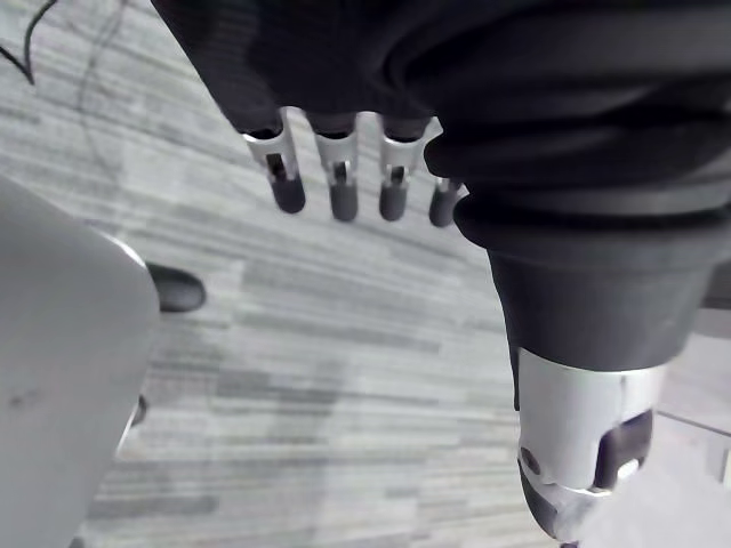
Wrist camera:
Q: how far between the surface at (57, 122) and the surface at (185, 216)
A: 18.3 cm
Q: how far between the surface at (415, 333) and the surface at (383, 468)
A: 29.2 cm
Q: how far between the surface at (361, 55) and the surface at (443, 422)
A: 83.0 cm
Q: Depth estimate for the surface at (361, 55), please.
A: 6.6 cm
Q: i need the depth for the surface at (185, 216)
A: 52.5 cm
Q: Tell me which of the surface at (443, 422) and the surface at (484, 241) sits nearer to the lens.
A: the surface at (484, 241)
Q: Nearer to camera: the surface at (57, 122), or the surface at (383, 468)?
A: the surface at (57, 122)
